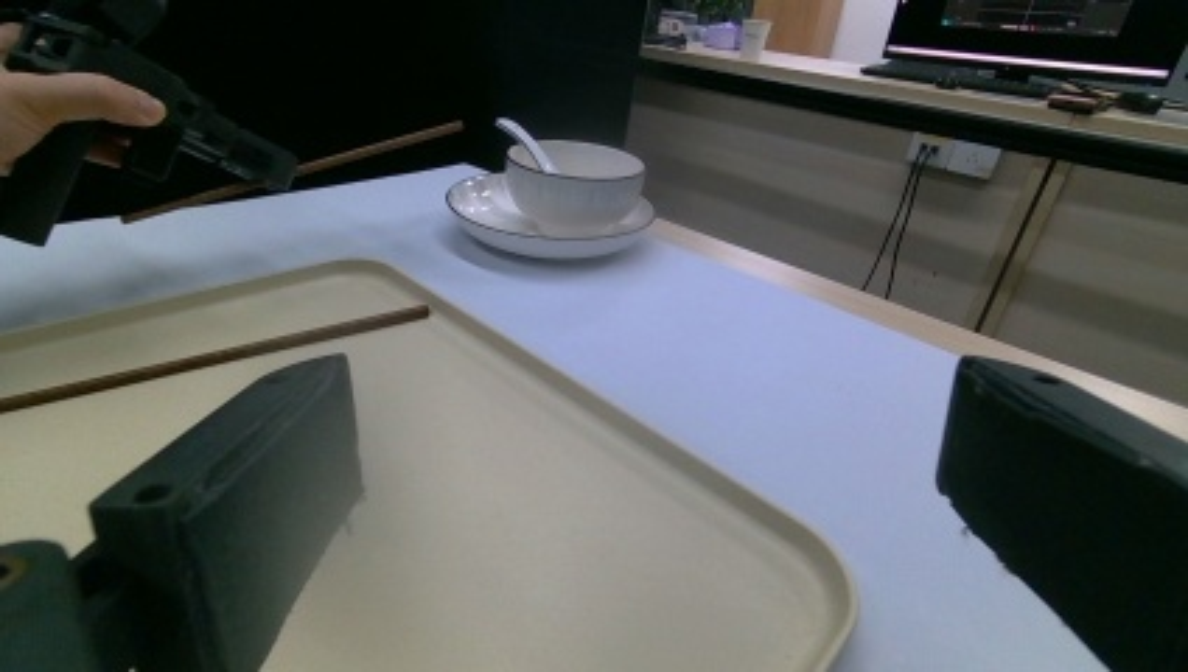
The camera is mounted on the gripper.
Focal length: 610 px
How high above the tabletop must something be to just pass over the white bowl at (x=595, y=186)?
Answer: Its top is 2.6 inches up.
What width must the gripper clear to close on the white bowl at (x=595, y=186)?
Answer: About 4.3 inches across.
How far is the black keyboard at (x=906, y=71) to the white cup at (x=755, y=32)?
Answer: Looks like 14.8 inches.
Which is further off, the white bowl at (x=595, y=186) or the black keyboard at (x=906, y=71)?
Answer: The black keyboard is further.
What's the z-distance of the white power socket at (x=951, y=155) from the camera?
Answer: The camera is 53.6 inches from the white power socket at (x=951, y=155).
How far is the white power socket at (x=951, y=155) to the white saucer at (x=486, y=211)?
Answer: Straight line: 49.1 inches.
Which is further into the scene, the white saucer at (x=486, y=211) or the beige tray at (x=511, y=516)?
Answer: The white saucer is further.
